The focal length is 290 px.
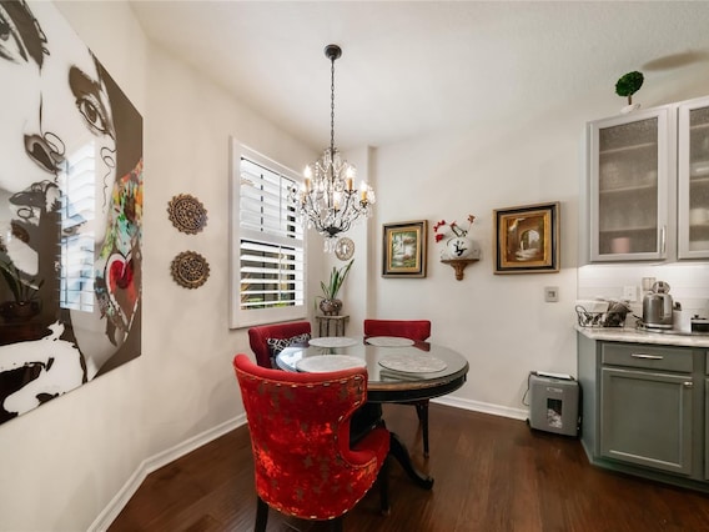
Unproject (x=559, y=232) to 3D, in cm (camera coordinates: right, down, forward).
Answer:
(178, -29, 257)

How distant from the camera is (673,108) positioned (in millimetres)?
2000

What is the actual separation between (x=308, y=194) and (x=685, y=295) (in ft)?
9.28

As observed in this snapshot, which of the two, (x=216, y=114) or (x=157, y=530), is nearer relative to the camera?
(x=157, y=530)

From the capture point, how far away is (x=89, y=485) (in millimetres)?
1322

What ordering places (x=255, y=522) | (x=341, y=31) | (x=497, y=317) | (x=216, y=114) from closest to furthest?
(x=255, y=522)
(x=341, y=31)
(x=216, y=114)
(x=497, y=317)

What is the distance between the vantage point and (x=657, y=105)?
2287 mm

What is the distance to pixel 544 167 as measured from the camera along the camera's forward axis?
266 cm

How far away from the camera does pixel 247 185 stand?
259cm

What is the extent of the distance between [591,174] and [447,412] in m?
2.35

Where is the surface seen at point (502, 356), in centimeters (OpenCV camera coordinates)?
(140, 86, 279)

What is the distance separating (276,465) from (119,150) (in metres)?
1.73

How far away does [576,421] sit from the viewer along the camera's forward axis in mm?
2295

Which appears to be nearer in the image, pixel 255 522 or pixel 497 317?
pixel 255 522

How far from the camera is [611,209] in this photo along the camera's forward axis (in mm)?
2211

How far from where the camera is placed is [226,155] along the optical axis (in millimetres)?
2413

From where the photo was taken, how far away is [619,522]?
152cm

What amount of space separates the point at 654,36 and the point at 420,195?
191 cm

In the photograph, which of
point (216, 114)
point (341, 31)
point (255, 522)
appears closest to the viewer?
point (255, 522)

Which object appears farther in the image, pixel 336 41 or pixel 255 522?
pixel 336 41

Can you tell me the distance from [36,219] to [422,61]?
7.71 feet

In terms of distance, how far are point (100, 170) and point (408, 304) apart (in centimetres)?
274

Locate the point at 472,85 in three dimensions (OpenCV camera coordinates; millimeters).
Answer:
(952, -1464, 2385)
